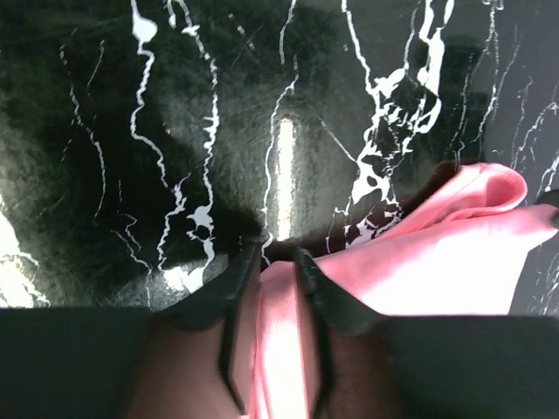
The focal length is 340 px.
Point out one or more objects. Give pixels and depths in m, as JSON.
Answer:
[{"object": "pink t-shirt", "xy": [437, 253], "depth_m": 0.185}]

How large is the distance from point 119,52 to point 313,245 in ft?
0.391

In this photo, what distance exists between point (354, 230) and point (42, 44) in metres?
0.155

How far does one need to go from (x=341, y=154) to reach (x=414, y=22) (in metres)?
0.070

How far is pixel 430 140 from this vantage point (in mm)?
194

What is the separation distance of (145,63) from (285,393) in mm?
156

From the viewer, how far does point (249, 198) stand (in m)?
0.148

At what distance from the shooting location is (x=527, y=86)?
22.5cm

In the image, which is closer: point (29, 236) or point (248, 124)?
point (29, 236)

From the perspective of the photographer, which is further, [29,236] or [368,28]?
[368,28]

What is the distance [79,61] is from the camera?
0.101 meters

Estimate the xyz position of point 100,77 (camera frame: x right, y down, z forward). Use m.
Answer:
(-0.056, -0.042, 0.105)

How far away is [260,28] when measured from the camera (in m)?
0.124

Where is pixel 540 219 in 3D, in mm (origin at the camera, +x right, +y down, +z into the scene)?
(170, 5, 221)

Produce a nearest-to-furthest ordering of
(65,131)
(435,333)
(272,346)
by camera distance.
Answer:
(435,333)
(65,131)
(272,346)

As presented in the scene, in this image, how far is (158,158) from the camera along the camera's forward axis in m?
0.123

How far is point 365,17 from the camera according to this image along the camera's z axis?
0.144 metres

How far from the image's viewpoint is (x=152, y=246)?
0.133 m
